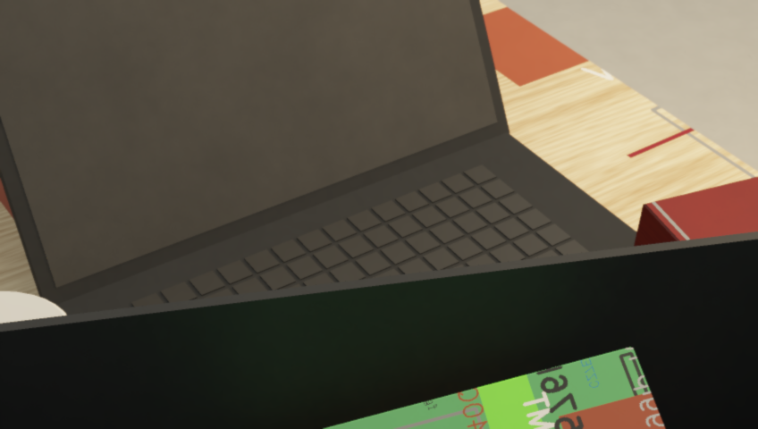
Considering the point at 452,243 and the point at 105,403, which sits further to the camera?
the point at 452,243

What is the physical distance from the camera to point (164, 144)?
0.753 m

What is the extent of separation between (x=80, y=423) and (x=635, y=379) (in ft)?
0.647

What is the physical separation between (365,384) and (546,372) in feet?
0.270

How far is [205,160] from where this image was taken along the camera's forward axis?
768 millimetres

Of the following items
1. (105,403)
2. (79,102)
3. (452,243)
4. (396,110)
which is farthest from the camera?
(396,110)

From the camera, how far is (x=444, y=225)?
2.619 feet

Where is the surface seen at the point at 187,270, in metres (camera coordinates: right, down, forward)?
(-0.117, 0.034, 0.756)

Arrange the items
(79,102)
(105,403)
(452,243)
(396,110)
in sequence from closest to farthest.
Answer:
1. (105,403)
2. (79,102)
3. (452,243)
4. (396,110)

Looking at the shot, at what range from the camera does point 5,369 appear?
1.393 ft

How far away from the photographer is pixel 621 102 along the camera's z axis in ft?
3.100

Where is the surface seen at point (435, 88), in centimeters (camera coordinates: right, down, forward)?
(3.9, -8.6, 85.1)

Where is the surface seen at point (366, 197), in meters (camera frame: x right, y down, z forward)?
(-0.009, -0.011, 0.819)

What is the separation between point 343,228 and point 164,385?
35.4cm

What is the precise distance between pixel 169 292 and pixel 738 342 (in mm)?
358

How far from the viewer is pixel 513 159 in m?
0.860

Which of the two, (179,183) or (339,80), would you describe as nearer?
(179,183)

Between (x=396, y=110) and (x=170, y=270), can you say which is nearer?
(x=170, y=270)

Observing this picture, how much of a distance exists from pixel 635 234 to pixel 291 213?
0.222 m

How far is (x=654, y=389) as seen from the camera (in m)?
0.510

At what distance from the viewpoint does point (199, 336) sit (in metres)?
0.435

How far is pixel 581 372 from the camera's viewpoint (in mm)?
414

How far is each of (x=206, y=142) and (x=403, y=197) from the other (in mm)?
137
